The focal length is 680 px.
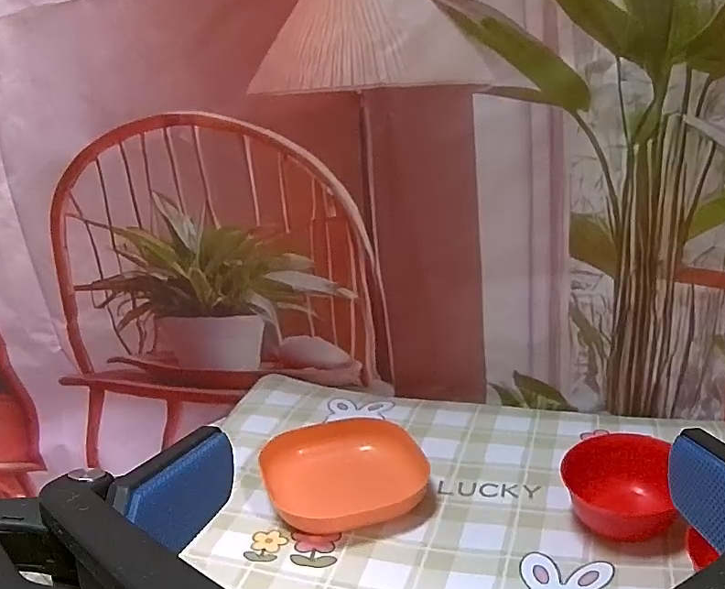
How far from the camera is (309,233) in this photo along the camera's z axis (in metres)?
0.739

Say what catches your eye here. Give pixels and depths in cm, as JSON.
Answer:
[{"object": "checked tablecloth", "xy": [461, 570], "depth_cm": 50.8}, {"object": "orange square plate", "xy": [344, 485], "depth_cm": 61.7}, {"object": "printed backdrop", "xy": [324, 20], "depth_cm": 62.3}]

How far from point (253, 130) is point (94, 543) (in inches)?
25.41

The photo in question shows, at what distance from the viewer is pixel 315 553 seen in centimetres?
54.1

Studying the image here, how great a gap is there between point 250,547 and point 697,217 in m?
0.526

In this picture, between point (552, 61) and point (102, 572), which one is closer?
point (102, 572)

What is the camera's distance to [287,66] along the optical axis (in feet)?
2.133

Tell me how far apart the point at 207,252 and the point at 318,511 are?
33.3 cm

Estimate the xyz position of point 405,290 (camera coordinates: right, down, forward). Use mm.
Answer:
(48, -4, 754)

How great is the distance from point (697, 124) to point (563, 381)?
0.328 m

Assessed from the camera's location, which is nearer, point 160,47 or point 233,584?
point 233,584

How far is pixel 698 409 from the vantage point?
2.324 feet

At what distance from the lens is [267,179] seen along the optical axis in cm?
71.4

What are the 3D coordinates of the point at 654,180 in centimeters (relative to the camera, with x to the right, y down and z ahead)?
(28.5, -11.2, 62.3)

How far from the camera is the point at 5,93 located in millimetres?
719

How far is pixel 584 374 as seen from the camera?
74.4 cm

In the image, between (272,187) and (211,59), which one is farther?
(272,187)

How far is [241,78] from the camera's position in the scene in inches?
26.15
